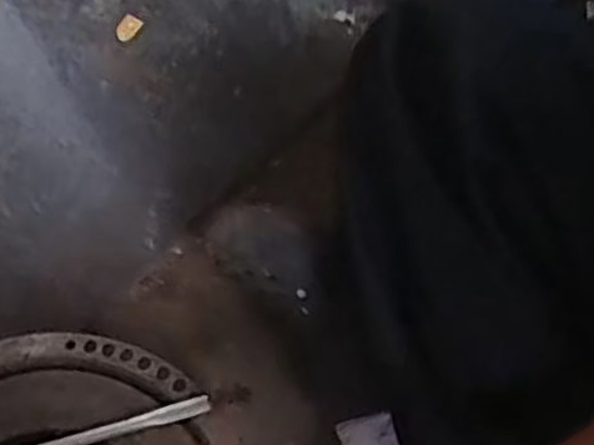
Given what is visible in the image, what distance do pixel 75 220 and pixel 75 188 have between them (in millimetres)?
26

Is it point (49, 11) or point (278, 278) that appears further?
point (49, 11)

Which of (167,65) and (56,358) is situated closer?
(56,358)

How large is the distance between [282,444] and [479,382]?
0.224m

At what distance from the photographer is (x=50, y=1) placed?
726 millimetres

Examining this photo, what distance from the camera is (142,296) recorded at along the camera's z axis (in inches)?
24.88

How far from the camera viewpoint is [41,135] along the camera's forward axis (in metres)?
0.681

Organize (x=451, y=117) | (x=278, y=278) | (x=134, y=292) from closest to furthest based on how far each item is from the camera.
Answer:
(x=451, y=117) → (x=278, y=278) → (x=134, y=292)

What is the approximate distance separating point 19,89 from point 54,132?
5.3 cm

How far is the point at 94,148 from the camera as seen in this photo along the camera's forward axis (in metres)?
0.674

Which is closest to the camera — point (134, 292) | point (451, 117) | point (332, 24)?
point (451, 117)

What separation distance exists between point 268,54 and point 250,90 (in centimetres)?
4.8

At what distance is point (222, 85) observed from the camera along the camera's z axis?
676 millimetres

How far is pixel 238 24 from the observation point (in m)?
0.707

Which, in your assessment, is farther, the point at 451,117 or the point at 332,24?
the point at 332,24

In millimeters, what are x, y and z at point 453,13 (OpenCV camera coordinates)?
(81, -109, 422)

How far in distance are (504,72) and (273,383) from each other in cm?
28.8

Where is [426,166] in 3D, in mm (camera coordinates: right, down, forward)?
(64, -28, 405)

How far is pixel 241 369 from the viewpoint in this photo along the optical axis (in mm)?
597

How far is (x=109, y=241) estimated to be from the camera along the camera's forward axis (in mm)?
648

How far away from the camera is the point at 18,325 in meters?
0.627

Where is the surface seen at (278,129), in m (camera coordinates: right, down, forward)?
(-0.014, -0.074, 0.653)

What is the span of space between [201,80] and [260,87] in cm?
4.8
